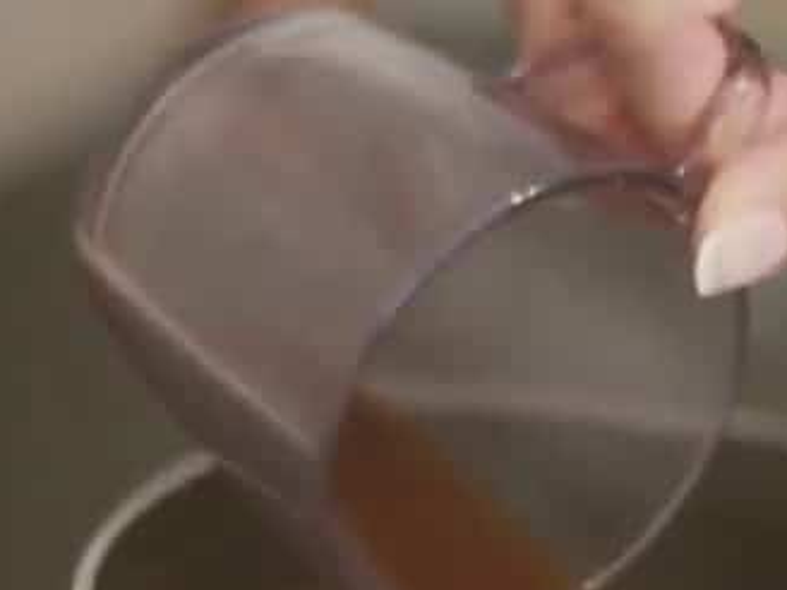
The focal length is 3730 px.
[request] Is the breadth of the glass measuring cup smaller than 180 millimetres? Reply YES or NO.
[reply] YES
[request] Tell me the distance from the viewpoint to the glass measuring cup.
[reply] About 585 millimetres from the camera.
